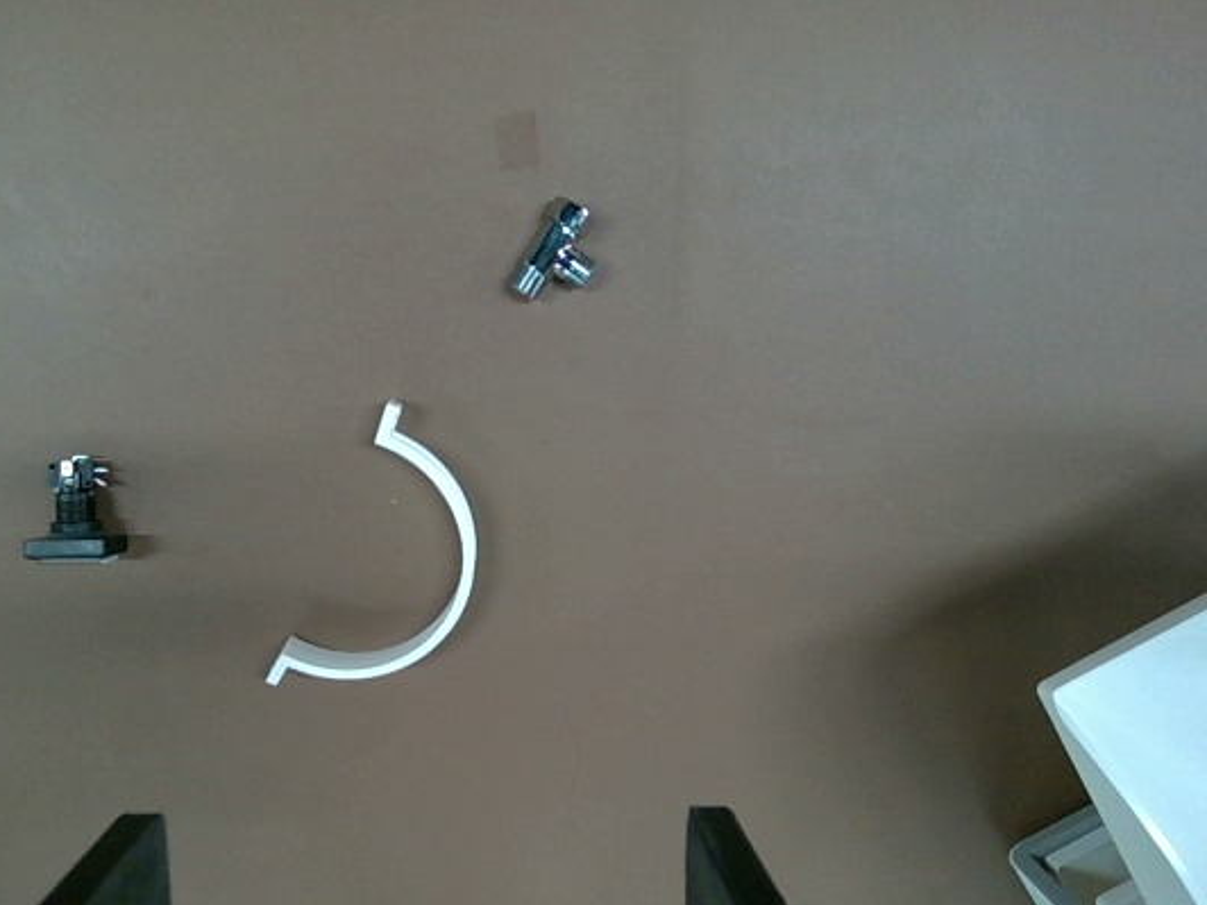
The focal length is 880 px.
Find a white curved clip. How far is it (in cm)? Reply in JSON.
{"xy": [311, 658], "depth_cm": 55.6}
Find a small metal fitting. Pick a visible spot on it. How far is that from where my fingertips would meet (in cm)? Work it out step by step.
Where the fingertips would meet: pixel (432, 829), depth ≈ 16.4 cm
Small metal fitting: pixel (554, 259), depth ≈ 50.1 cm
Forward = object depth - fingertip depth = 50.1 - 16.4 = 33.7 cm
Right of the fingertips ≈ 4.8 cm
Down from the fingertips ≈ -19.8 cm
Distance = √(forward² + right² + down²) = √(33.7² + 4.8² + (-19.8)²) = 39.4 cm
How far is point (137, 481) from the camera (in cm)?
54.4
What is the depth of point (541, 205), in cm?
50.5
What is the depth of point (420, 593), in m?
0.558
